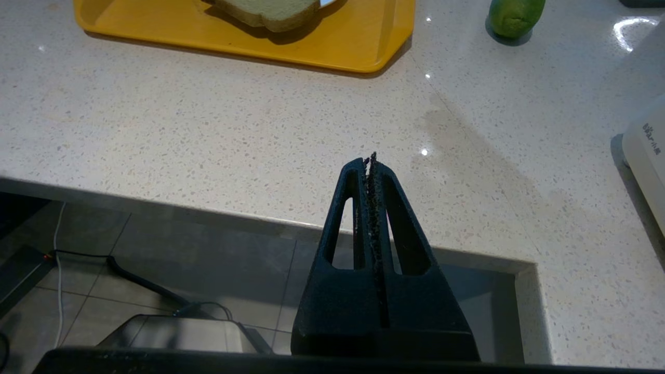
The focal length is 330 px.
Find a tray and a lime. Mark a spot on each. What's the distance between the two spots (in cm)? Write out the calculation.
Tray: pixel (333, 47), depth ≈ 40.5 cm
Lime: pixel (514, 15), depth ≈ 41.1 cm
Difference across the image ≈ 23.0 cm
Depth difference = 41.1 - 40.5 = 0.6 cm
Straight-line distance = sqrt(difference across the image^2 + depth difference^2) = sqrt(23.0^2 + 0.6^2) = 23.0 cm
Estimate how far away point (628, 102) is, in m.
0.39
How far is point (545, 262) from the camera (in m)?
0.29
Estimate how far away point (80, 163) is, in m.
0.31
